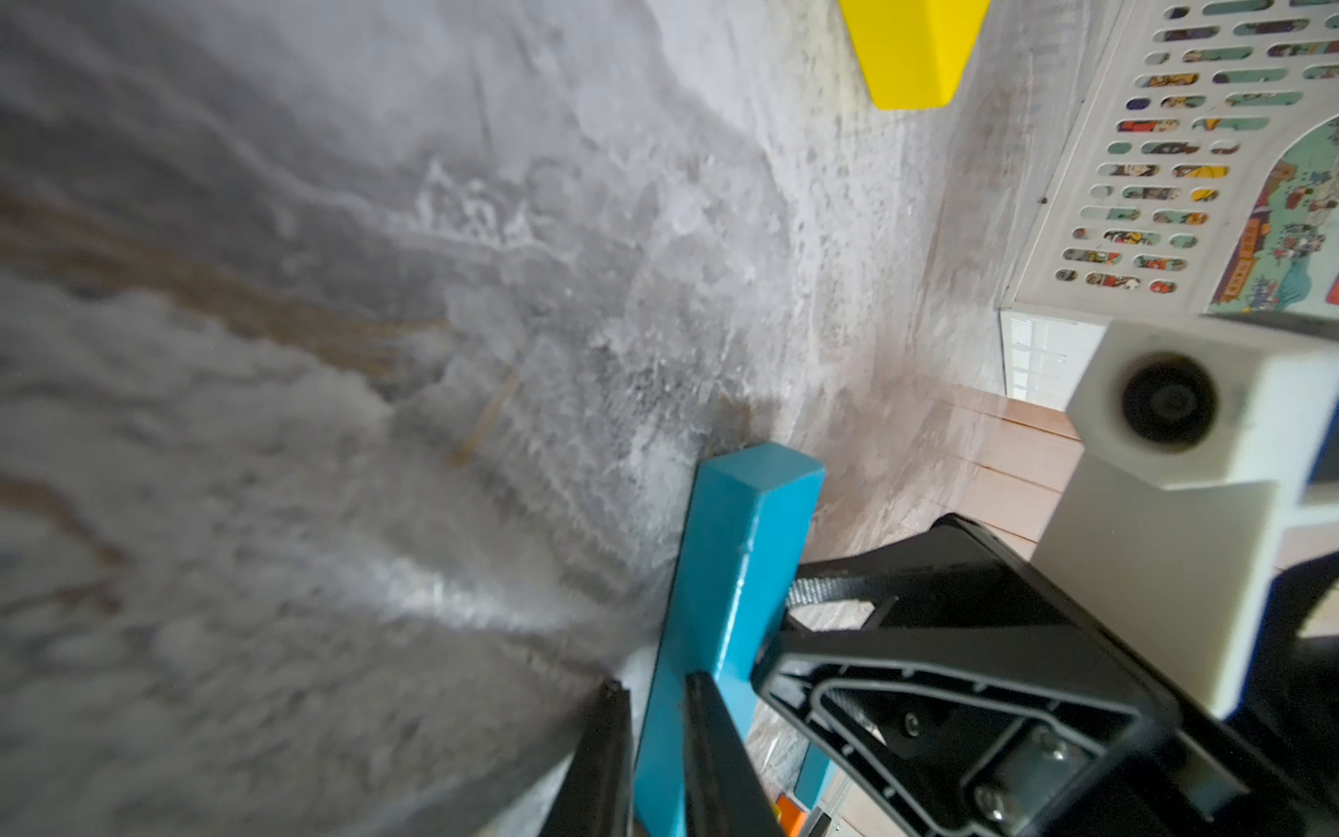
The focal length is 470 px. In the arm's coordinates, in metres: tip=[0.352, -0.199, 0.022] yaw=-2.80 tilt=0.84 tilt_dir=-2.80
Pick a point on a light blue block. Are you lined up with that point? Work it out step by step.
Light blue block: at (755, 489)
Where the gripper would land, going straight down: (634, 673)
Gap right in the image ≈ 0.017 m
Gap up in the image ≈ 0.042 m
Image right, in the arm's axes = (cos(yaw), sin(yaw)) = (cos(-2.80), sin(-2.80)) = (-0.942, -0.335)
Image up, in the arm's axes = (-sin(yaw), cos(yaw)) = (0.335, -0.942)
Move = gap right · image right + gap up · image up = 0.017 · (-0.942, -0.335) + 0.042 · (0.335, -0.942) = (-0.002, -0.045) m
Target = tip + move = (0.352, -0.199) + (-0.002, -0.045) = (0.350, -0.244) m
Length of the move = √((-0.002)² + (-0.045)²) = 0.045 m
Lined up (within 0.02 m)? 0.045 ≥ 0.02, so no
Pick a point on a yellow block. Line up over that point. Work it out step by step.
Yellow block: at (913, 39)
Where the gripper would land, going straight down: (634, 673)
Gap right in the image ≈ 0.055 m
Gap up in the image ≈ 0.107 m
Image right, in the arm's axes = (cos(yaw), sin(yaw)) = (cos(-2.80), sin(-2.80)) = (-0.942, -0.335)
Image up, in the arm's axes = (-sin(yaw), cos(yaw)) = (0.335, -0.942)
Move = gap right · image right + gap up · image up = 0.055 · (-0.942, -0.335) + 0.107 · (0.335, -0.942) = (-0.016, -0.119) m
Target = tip + move = (0.352, -0.199) + (-0.016, -0.119) = (0.336, -0.318) m
Length of the move = √((-0.016)² + (-0.119)²) = 0.120 m
Lined up to begin with (within 0.02 m)? 0.120 ≥ 0.02, so no
